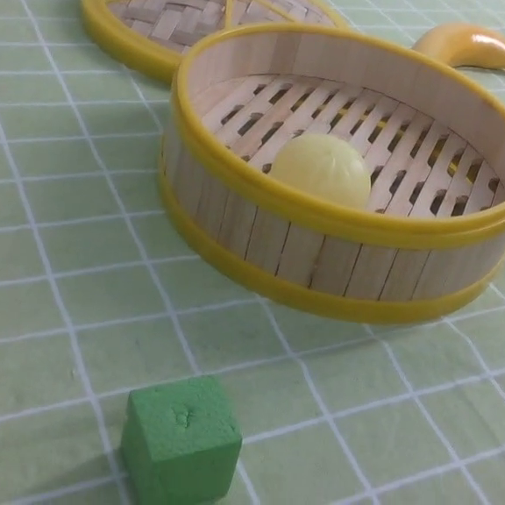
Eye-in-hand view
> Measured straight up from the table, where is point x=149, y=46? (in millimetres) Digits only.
18
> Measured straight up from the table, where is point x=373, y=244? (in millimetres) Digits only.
54
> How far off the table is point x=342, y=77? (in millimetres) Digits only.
35
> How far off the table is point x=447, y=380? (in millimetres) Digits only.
0
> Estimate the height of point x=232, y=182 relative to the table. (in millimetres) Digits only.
56
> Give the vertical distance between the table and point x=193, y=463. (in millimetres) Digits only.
27
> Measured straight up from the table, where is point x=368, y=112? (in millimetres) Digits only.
28
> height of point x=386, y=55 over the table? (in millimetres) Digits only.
60
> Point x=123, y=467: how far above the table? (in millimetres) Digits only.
0
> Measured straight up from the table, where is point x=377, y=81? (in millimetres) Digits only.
40
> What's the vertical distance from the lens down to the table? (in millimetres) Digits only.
279
